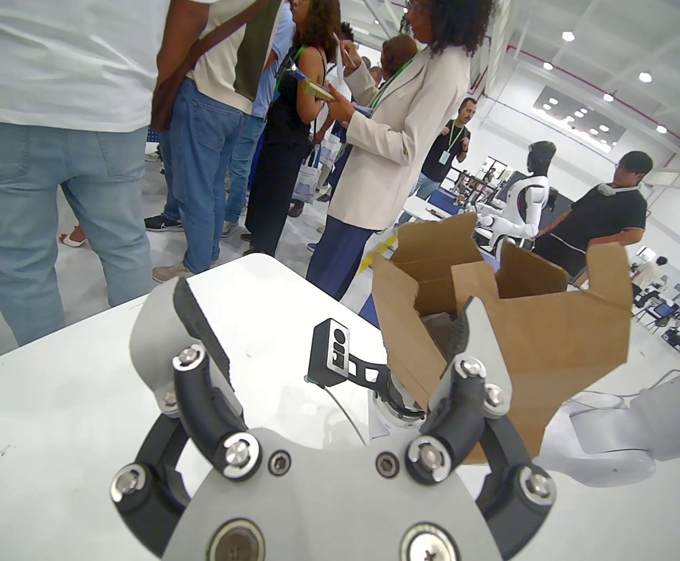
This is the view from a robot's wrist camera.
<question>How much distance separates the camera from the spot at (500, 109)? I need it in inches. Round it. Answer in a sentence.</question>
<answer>The distance from the camera to the spot at (500, 109) is 203 inches.</answer>
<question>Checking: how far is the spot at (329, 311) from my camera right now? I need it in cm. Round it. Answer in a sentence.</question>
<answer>In this image, the depth of the spot at (329, 311) is roughly 65 centimetres.</answer>
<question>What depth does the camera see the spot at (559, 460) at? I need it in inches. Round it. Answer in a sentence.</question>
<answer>The z-distance from the camera to the spot at (559, 460) is 12 inches.</answer>
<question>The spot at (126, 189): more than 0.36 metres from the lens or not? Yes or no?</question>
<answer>Yes.</answer>
